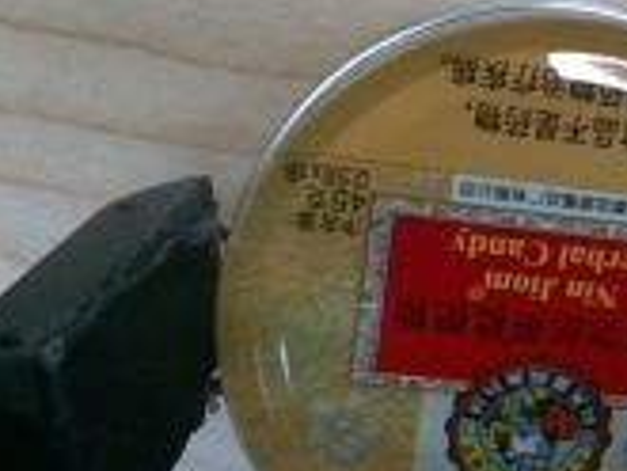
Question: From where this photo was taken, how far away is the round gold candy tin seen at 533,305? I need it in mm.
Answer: approx. 86 millimetres

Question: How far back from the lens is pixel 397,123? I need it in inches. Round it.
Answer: approx. 3 inches

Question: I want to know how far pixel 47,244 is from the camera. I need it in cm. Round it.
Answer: approx. 12 centimetres

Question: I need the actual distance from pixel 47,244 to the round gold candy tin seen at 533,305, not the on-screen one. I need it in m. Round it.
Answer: approx. 0.06 metres

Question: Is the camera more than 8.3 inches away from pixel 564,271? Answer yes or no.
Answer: no

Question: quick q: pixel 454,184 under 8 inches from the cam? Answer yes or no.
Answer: yes

